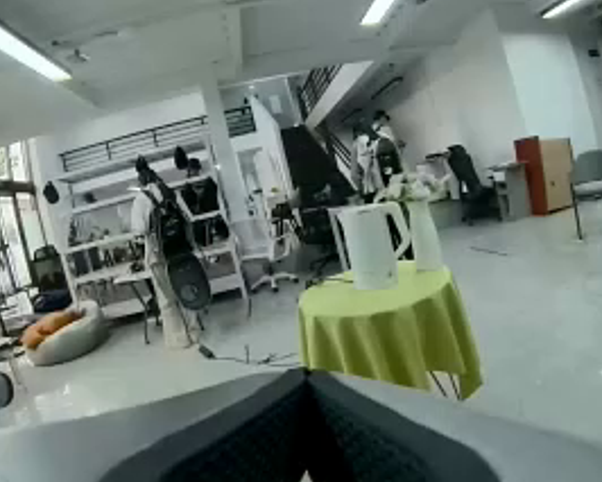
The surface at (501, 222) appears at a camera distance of 401 centimetres.
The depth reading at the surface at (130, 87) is 381 centimetres.
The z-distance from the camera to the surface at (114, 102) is 382 centimetres.
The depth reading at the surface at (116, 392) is 213 centimetres.
